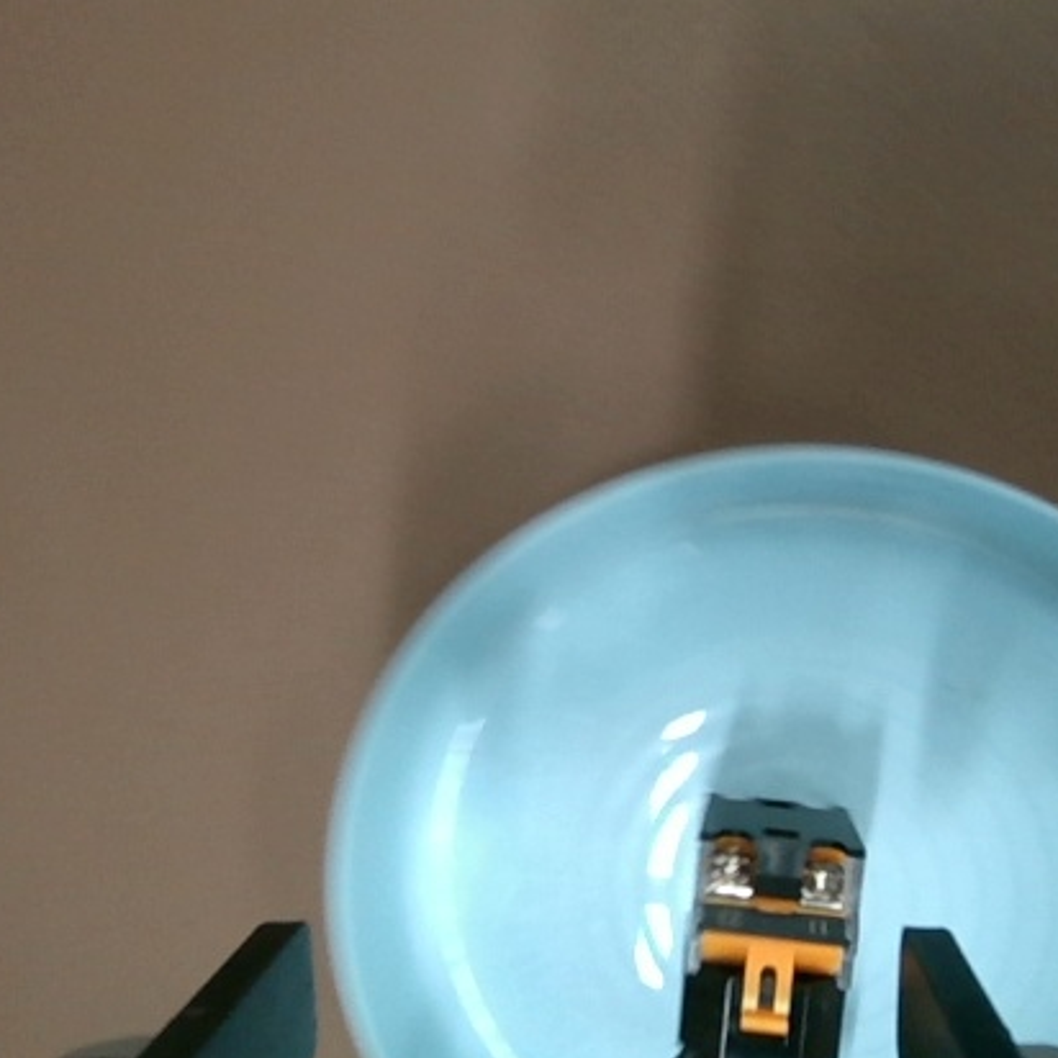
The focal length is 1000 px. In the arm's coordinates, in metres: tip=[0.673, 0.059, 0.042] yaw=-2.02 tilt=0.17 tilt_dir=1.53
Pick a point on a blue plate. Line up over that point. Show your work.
Blue plate: pixel (887, 635)
Spot straight below the gripper: (647, 887)
Gap right in the picture ~ 0.047 m
Gap up in the picture ~ 0.053 m
Picture right, in the arm's axes = (cos(yaw), sin(yaw)) = (cos(-2.02), sin(-2.02)) = (-0.434, -0.901)
Picture up, in the arm's axes = (-sin(yaw), cos(yaw)) = (0.901, -0.434)
Move = gap right * picture right + gap up * picture up = 0.047 * (-0.434, -0.901) + 0.053 * (0.901, -0.434) = (0.027, -0.065) m
Goal = tip + move = (0.673, 0.059) + (0.027, -0.065) = (0.700, -0.006) m
Distance to move = sqrt(0.027**2 + (-0.065)**2) = 0.070 m
Lined up to begin with (within 0.02 m)? 0.070 >= 0.02, so no
